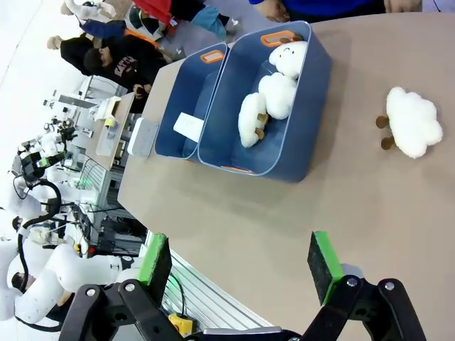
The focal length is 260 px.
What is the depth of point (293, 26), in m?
0.394
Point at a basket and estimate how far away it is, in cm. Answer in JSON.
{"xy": [172, 106], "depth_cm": 65.4}
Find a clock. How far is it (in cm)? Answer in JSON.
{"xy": [188, 126], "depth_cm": 55.9}
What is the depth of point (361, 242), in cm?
32.3
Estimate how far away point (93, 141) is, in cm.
212.5
